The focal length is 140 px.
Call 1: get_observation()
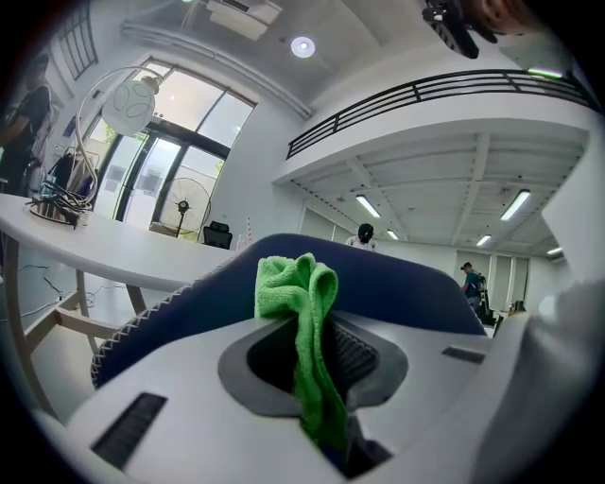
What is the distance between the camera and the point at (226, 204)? 2.66 m
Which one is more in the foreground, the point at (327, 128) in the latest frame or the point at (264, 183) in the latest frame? the point at (327, 128) in the latest frame
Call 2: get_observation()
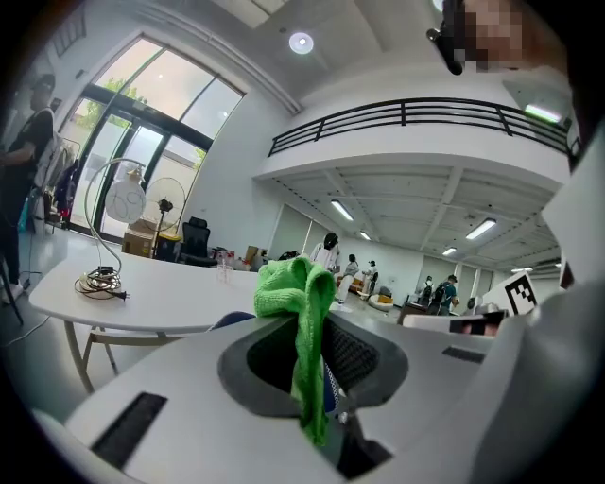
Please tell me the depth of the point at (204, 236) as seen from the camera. 2.20 m
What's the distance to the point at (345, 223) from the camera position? 5.50 m
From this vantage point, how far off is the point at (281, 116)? 3.24 m
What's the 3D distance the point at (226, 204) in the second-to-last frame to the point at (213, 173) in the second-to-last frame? 0.75 m
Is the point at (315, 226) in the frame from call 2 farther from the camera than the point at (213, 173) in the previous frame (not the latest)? yes
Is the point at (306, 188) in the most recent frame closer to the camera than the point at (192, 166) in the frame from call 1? no
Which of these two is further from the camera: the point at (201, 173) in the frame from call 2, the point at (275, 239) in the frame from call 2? the point at (275, 239) in the frame from call 2
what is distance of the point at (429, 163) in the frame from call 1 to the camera 1.65 m
